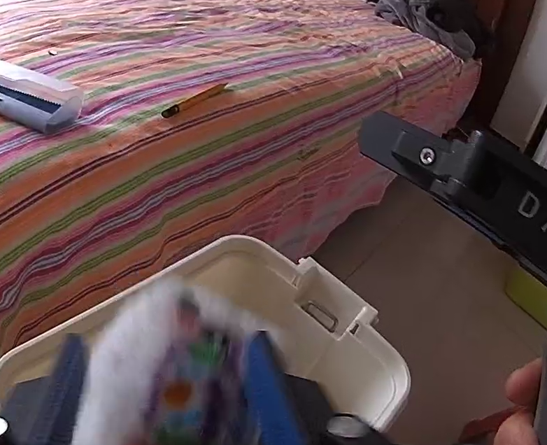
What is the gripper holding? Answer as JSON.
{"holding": "apparently a blurry, fuzzy white item with colourful patches", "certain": false}
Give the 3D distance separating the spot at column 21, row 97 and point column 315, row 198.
about 0.515 m
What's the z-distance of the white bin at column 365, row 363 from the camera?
about 0.280 m
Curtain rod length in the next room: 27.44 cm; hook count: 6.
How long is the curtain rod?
27.44 cm
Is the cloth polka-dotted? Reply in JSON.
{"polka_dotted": false, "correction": "The cloth has multicoloured stripes."}
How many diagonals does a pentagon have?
A pentagon has five diagonals.
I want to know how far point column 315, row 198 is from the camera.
about 0.759 m
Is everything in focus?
No, the things at the bottom of the photo are badly blurred, while most of the rest is fairly clear.
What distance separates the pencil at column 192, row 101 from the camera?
about 0.464 m
